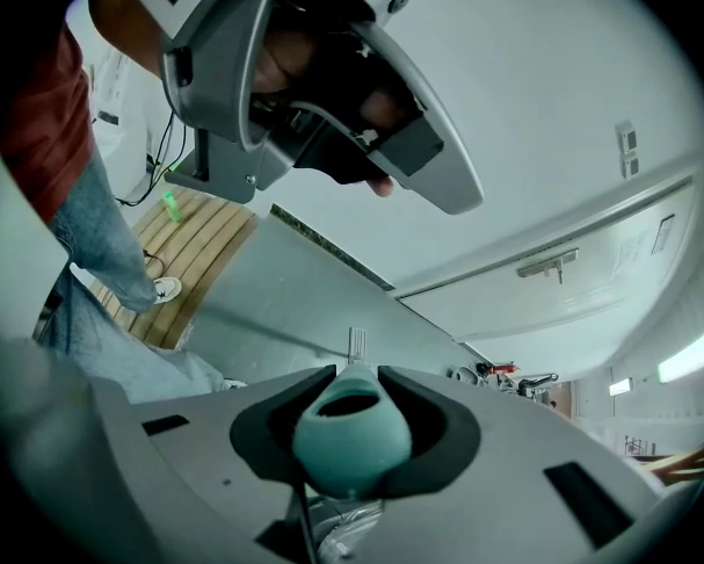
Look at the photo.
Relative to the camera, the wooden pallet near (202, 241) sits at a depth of 788mm.
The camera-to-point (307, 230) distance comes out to 1051mm.
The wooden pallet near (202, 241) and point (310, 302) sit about 704mm from each other.
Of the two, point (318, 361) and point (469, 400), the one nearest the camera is point (469, 400).
